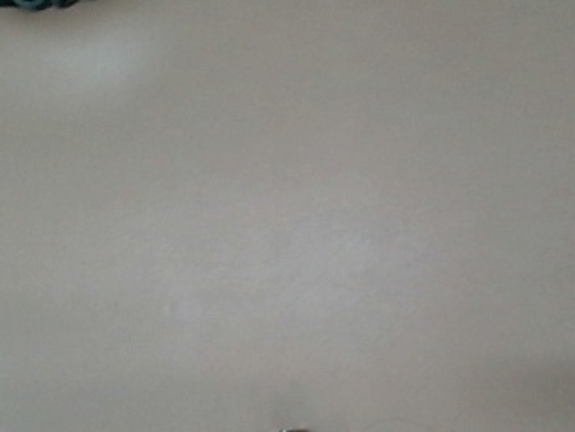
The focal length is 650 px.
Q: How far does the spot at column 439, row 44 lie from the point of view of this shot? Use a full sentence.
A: The distance between the lens and the spot at column 439, row 44 is 467 mm.
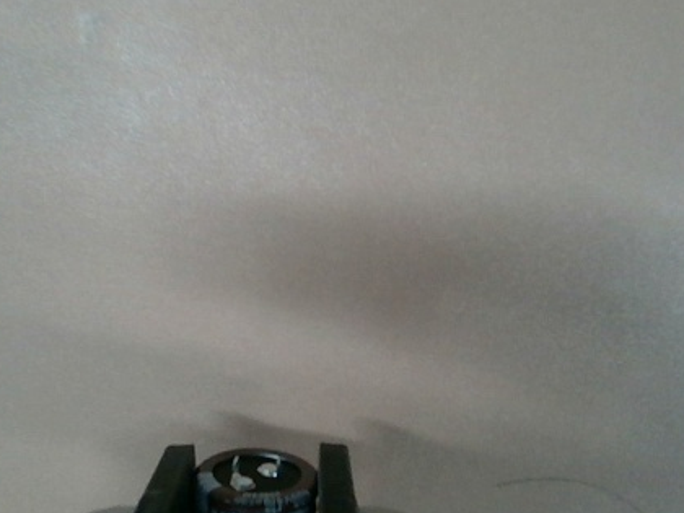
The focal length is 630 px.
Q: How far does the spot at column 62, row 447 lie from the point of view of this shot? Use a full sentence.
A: The distance between the lens and the spot at column 62, row 447 is 188 mm.
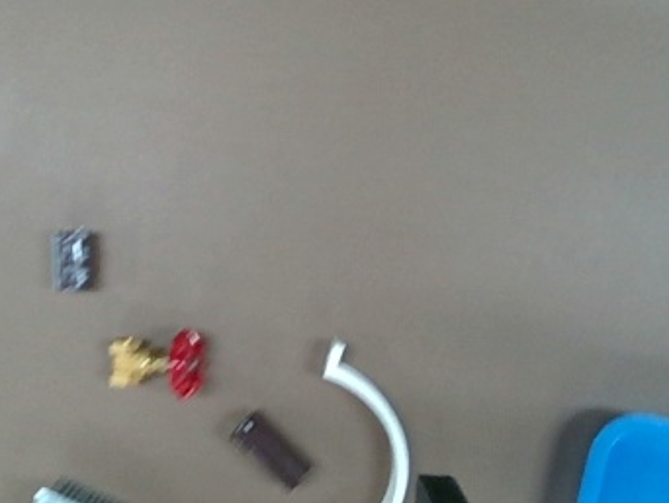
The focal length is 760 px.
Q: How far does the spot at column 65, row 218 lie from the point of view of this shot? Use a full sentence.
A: The distance between the lens and the spot at column 65, row 218 is 590 mm.
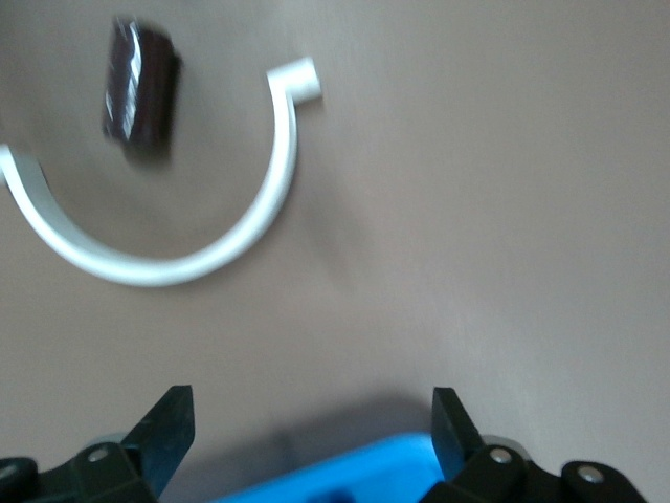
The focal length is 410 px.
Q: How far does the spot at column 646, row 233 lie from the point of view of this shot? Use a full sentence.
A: The distance between the lens and the spot at column 646, row 233 is 237 mm.
